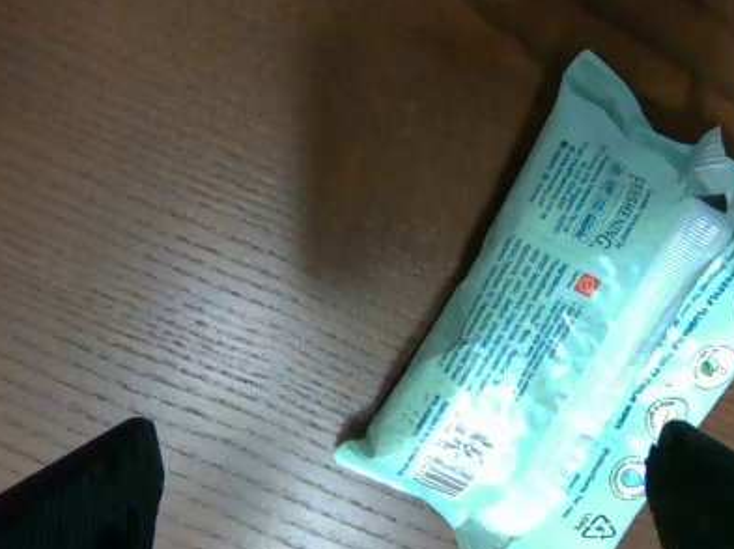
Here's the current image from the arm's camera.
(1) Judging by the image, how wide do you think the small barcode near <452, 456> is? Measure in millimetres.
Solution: around 16 mm
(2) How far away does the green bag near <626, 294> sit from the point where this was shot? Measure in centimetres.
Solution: around 14.9 cm
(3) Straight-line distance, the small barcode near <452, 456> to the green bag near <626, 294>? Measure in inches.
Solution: around 2.4 in
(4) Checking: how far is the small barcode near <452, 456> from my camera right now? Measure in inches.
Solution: around 6.4 in
